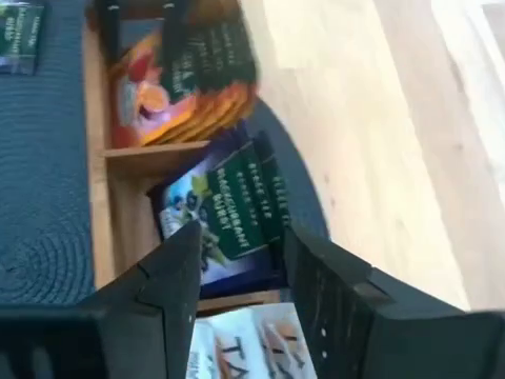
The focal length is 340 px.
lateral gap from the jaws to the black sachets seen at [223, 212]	0.2 inches left.
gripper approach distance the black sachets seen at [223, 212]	1.7 inches.
